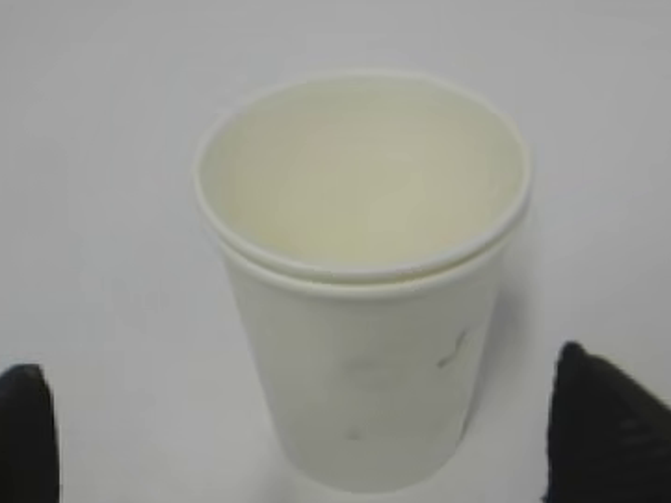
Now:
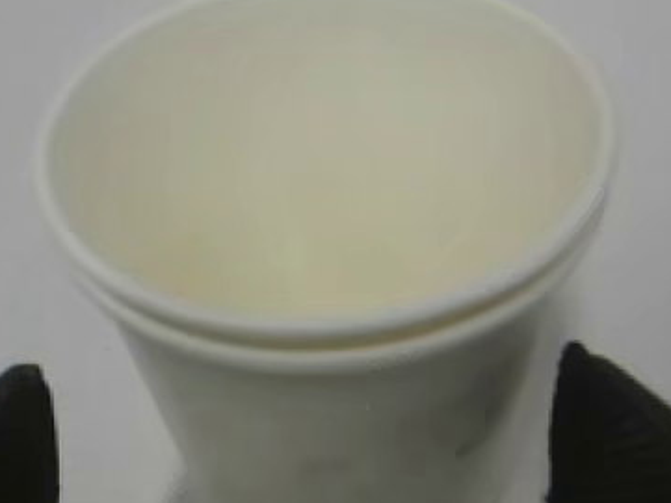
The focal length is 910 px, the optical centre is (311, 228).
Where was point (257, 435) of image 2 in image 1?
[321, 341]
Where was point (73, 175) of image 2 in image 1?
[215, 190]
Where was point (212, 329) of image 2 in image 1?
[303, 272]
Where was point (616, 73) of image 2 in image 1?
[575, 133]
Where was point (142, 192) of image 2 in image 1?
[248, 203]
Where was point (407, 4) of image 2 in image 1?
[414, 91]
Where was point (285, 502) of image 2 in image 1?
[333, 392]
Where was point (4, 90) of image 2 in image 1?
[106, 135]
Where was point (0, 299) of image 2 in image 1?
[116, 287]
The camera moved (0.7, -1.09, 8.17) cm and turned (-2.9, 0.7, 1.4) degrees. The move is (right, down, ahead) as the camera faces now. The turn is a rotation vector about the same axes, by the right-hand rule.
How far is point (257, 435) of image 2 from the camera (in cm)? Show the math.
In image 1: (321, 341)
Lens distortion: small
Corrected for the turn = (321, 341) rotated by (2.9, -0.7, -1.4) degrees = (312, 294)
Disparity in y = 294 − 435 = -141 px
Pixels from centre = 294 − 228 = 66 px
Depth = (focal length × move down − pixels from centre × move ahead) / disparity = (910 × (-1.09) − 66 × 8.17) / (-141) = (-991.9 − 539.22) / (-141) = -1531.12 / (-141) = 10.9 cm
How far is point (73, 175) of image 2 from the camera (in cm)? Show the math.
In image 1: (215, 190)
Lens distortion: small
Corrected for the turn = (215, 190) rotated by (2.9, -0.7, -1.4) degrees = (202, 146)
Disparity in x = 202 − 73 = 129 px
Pixels from centre = 202 − 311 = -109 px
Depth = (focal length × move right − pixels from centre × move ahead) / disparity = (910 × 0.7 − (-109) × 8.17) / 129 = (637 − (-890.53)) / 129 = 1527.53 / 129 = 11.8 cm
